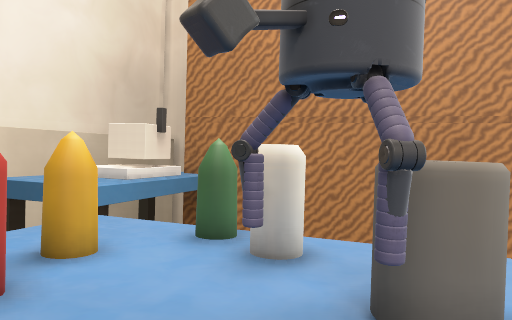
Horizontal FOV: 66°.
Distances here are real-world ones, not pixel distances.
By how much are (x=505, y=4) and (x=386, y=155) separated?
1.60 metres

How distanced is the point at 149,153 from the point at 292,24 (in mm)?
1428

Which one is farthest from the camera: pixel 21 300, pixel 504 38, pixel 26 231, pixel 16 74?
pixel 16 74

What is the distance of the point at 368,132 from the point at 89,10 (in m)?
1.75

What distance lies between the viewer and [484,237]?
23.3cm

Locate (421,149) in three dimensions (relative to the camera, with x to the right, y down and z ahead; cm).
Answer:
(7.1, -0.4, 16.9)

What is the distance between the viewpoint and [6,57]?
5.974 feet

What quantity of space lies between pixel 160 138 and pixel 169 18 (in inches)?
66.70

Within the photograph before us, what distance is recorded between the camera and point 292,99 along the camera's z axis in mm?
246

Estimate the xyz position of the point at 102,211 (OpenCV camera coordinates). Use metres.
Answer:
(-0.464, 0.156, 1.193)

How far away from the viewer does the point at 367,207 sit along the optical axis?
5.220ft

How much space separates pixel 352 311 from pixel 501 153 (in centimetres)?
140.9

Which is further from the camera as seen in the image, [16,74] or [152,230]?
[16,74]

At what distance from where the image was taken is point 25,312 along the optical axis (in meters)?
0.27

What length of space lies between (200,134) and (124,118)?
97.5cm

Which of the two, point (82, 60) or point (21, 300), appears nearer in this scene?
point (21, 300)

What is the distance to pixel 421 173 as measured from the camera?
0.24 metres

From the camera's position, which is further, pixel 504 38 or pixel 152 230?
pixel 504 38

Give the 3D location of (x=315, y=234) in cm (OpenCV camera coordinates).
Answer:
(25.1, 31.5, 166.7)

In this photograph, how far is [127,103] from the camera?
2624mm

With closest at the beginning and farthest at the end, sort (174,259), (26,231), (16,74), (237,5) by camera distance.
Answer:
(237,5)
(174,259)
(26,231)
(16,74)

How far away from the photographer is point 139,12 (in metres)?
2.71

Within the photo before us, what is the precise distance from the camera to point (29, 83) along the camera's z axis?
1.94m
